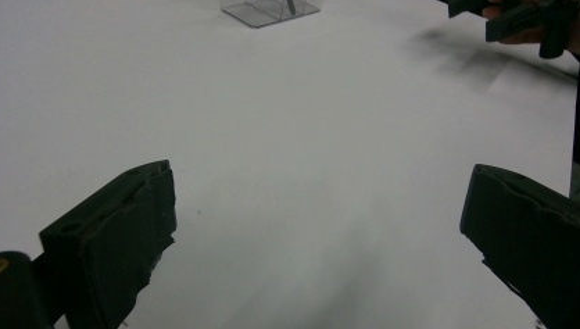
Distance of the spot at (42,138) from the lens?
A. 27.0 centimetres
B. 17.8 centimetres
B.
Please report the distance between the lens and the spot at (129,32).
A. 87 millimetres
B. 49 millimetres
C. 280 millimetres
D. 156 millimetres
C.
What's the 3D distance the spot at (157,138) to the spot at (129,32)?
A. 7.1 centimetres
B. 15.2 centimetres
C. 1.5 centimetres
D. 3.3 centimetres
B.
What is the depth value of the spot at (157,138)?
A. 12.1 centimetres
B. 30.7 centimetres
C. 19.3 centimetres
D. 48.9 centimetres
C.
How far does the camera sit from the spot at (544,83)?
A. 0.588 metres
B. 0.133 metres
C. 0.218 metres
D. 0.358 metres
D.
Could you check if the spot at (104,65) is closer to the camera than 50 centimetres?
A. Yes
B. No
A.
